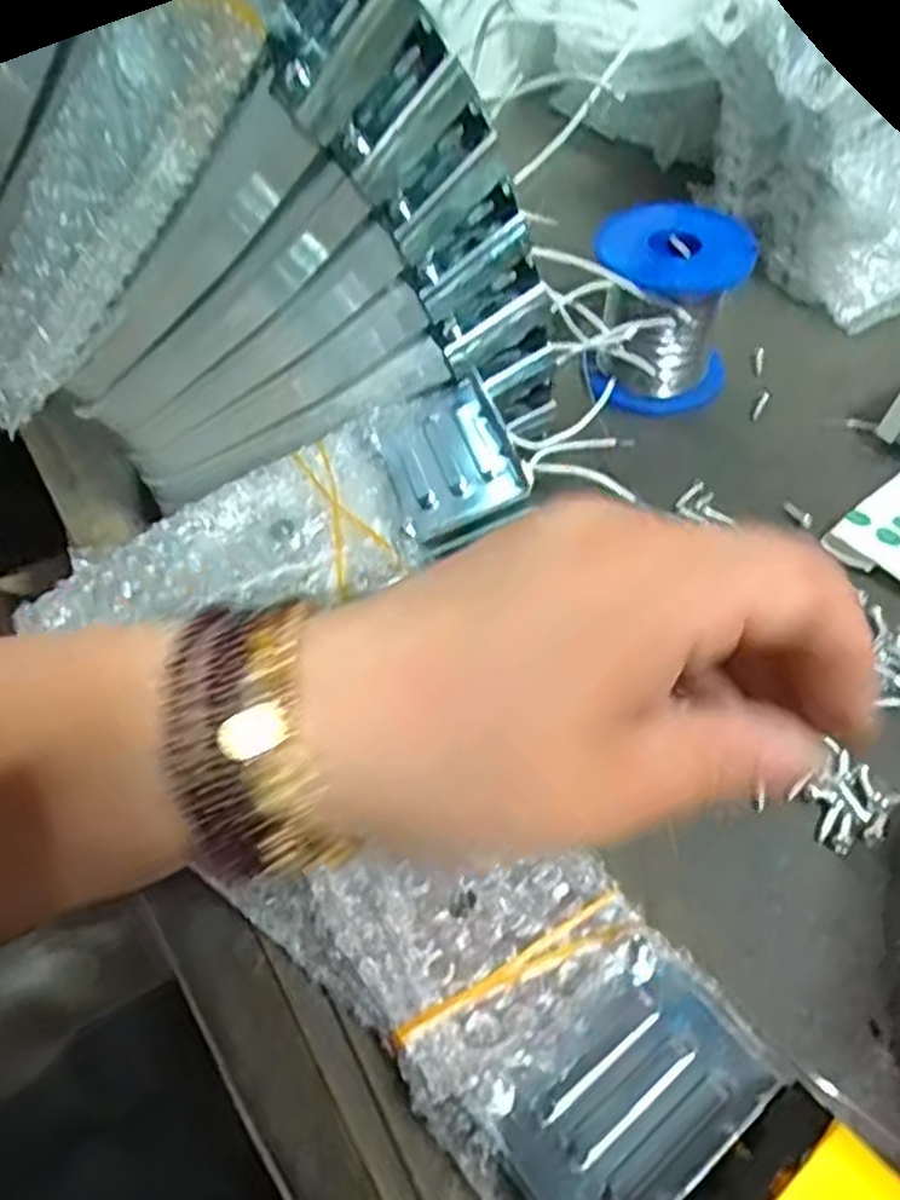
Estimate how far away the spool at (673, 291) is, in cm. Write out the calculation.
Edges: (671, 202), (671, 415)
True size ≈ 9.2 cm
Size in pixels = 415 - 202 = 213 px
Focal length ≈ 880 px
Depth = focal length × true size / size in pixels = 880 × 9.2 / 213 = 38.0 cm
